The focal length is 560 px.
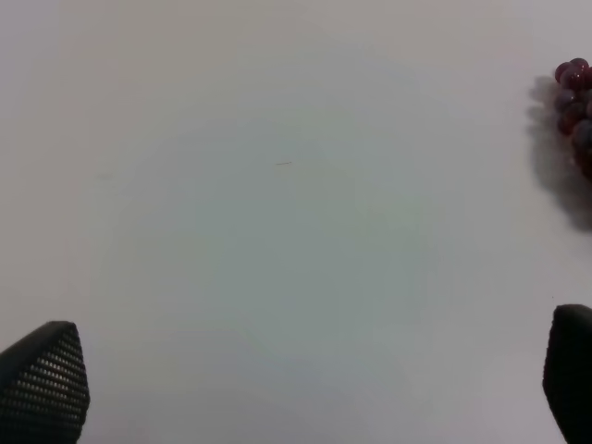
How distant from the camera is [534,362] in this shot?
367mm

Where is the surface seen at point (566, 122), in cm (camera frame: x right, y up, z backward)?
(21.1, 8.0, -45.0)

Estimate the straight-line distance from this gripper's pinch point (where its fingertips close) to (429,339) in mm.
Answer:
274

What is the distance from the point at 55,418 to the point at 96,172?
1.236ft

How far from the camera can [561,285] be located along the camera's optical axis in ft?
1.297

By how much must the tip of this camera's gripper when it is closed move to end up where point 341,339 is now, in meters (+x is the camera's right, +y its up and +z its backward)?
(0.025, -0.050, -0.257)

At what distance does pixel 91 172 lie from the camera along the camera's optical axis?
457 mm

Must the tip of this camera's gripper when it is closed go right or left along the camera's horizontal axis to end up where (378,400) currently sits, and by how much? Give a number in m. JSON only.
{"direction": "right", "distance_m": 0.046}

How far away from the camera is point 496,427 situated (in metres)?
0.345

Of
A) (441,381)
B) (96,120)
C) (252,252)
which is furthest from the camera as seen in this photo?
(96,120)

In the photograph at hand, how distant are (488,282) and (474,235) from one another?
0.039m

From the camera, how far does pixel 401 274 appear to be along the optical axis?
402 mm

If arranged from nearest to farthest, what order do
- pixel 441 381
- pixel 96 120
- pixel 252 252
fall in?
pixel 441 381 → pixel 252 252 → pixel 96 120

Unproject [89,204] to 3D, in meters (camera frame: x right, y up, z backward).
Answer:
(-0.162, 0.014, -0.440)

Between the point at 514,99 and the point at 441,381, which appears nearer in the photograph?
the point at 441,381

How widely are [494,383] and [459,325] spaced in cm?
4.2

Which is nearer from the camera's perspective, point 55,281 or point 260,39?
point 55,281

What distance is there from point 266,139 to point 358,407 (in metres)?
0.229

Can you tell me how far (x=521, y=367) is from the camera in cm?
36.5

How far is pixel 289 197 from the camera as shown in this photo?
44.0 centimetres

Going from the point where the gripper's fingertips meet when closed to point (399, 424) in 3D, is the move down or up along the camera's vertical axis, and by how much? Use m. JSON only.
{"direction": "down", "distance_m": 0.095}

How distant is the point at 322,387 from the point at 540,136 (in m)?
0.276

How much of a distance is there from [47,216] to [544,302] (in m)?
0.367

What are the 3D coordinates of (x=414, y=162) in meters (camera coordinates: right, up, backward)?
(0.094, 0.049, -0.456)

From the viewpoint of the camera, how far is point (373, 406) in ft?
1.159

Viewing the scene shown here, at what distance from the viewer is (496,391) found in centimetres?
35.7

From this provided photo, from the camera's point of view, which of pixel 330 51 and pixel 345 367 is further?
pixel 330 51
